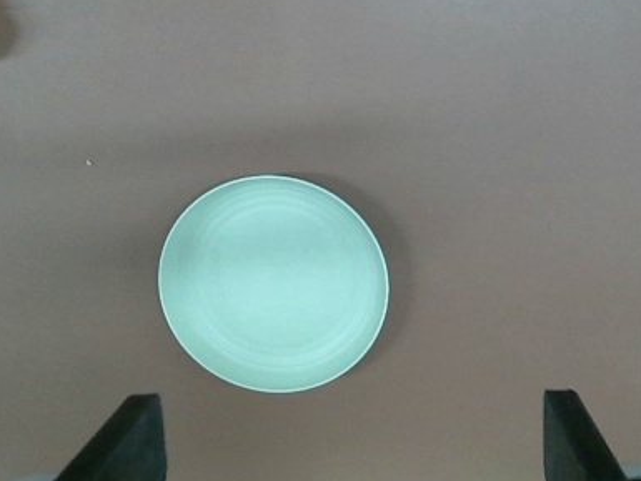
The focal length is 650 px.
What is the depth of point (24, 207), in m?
0.636
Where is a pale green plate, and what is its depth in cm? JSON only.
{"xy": [272, 283], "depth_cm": 63.9}
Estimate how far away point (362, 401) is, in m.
0.673
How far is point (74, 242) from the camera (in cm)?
64.3
